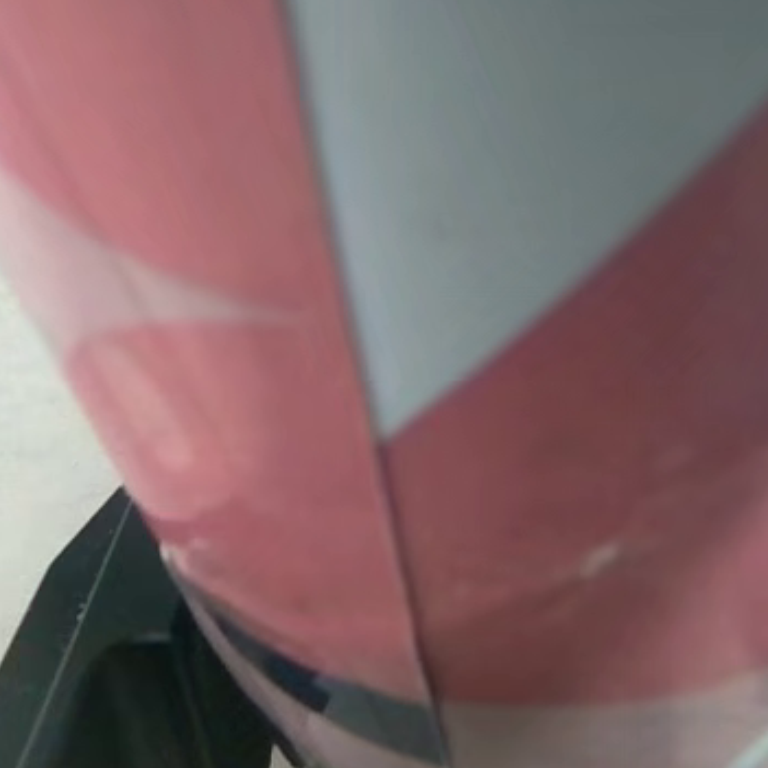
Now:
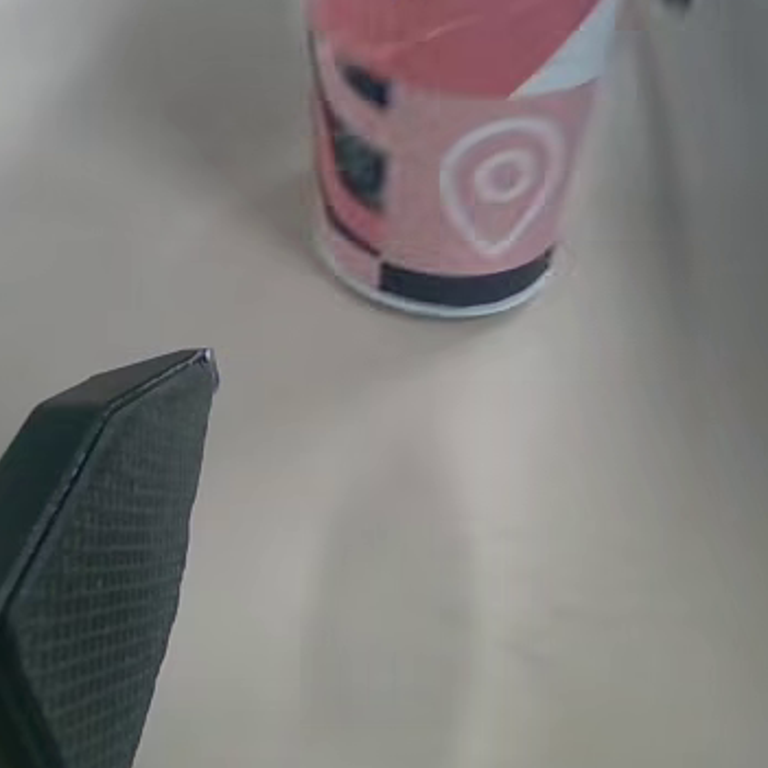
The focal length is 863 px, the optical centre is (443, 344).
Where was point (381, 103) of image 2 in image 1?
moved
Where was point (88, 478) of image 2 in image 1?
on the gripper
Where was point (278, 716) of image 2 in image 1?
out of view
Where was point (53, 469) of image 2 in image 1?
on the gripper
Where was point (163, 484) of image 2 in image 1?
on the gripper
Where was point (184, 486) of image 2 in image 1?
on the gripper
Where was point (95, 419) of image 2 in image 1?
on the gripper
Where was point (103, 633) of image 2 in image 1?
on the gripper
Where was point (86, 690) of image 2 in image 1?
on the gripper
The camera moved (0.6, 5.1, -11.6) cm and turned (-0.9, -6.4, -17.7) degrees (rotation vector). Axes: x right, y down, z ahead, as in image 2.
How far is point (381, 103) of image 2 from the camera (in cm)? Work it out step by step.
In image 1: it moved, so can't triangulate
Depth ≈ 16.7 cm
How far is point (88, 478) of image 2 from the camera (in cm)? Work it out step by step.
In image 1: it moves with the camera, so can't triangulate
Depth ≈ 6.8 cm
